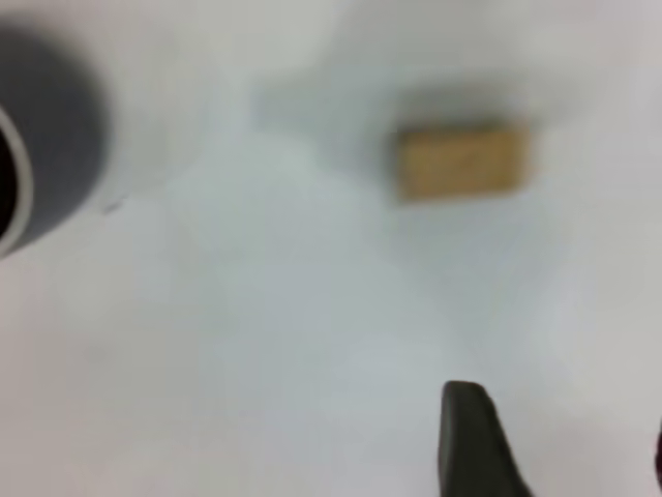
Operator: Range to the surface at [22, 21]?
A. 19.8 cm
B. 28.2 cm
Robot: B. 28.2 cm
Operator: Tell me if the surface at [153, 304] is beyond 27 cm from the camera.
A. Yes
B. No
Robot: A. Yes
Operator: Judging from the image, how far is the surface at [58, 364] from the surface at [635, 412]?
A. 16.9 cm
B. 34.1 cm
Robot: B. 34.1 cm
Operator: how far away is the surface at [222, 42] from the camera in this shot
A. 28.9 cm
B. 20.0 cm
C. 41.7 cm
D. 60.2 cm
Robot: A. 28.9 cm
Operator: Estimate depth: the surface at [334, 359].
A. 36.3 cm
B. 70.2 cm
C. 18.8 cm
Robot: A. 36.3 cm
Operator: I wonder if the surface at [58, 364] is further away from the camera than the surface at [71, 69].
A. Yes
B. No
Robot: A. Yes
